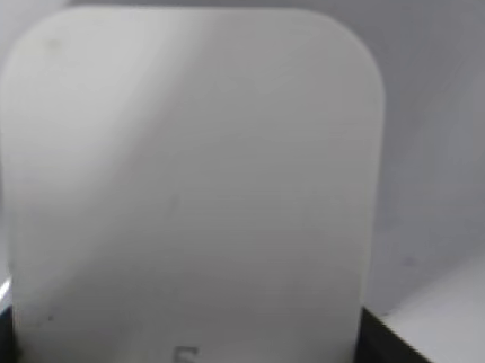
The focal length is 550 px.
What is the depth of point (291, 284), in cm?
9.7
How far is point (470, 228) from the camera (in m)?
0.128
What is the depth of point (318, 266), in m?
0.096
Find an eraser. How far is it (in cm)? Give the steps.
Location: (191, 228)
Edges: (9, 257), (368, 257)
Span in the image = 368 - 9 = 359 px
Actual span ≈ 6.2 cm
Depth = focal length × actual span / span in the image = 550 × 6.2 / 359 = 9.5 cm
